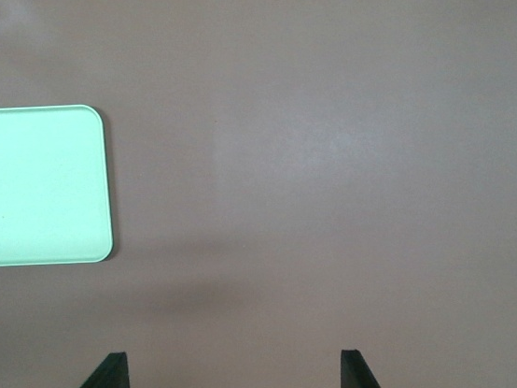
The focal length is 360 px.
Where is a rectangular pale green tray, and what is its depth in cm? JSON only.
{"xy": [34, 195], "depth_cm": 61.8}
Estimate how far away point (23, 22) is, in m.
0.590
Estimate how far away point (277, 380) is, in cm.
65.6
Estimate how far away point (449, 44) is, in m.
0.589
